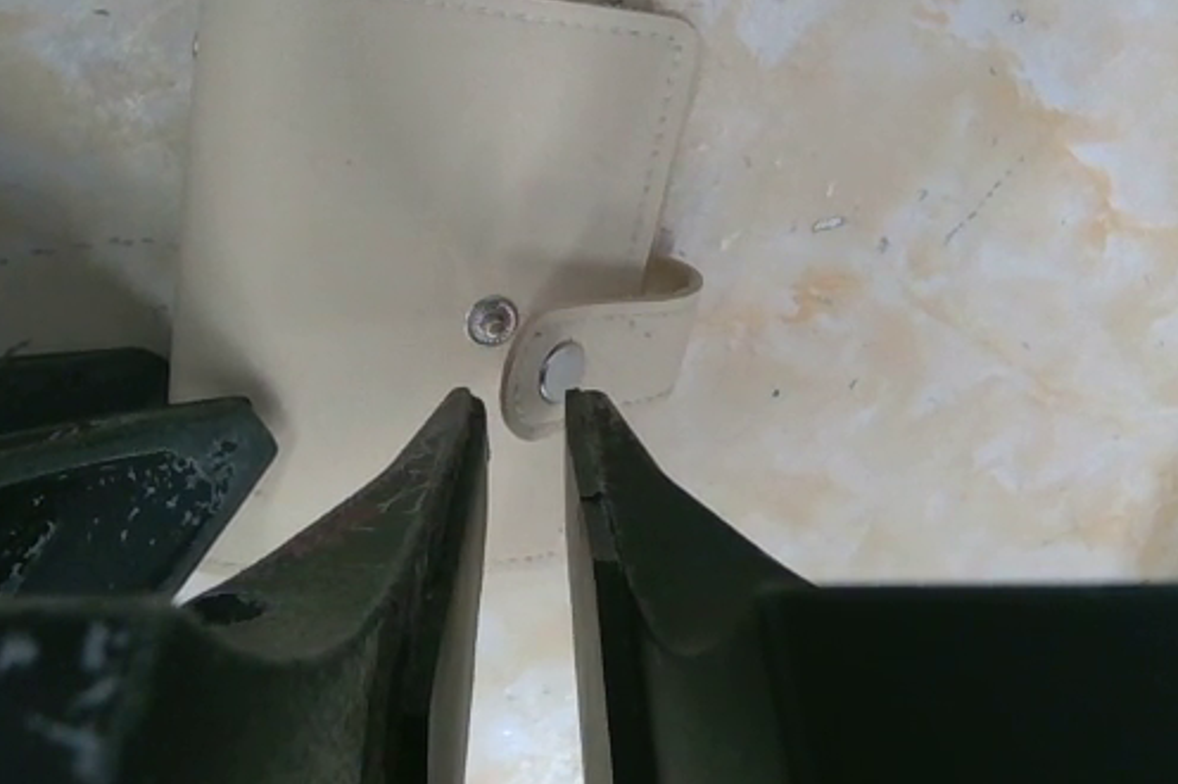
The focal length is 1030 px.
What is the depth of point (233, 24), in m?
0.145
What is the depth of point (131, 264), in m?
0.169
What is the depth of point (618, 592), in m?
0.077
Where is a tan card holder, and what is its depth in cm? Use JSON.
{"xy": [440, 124], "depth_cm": 15.4}
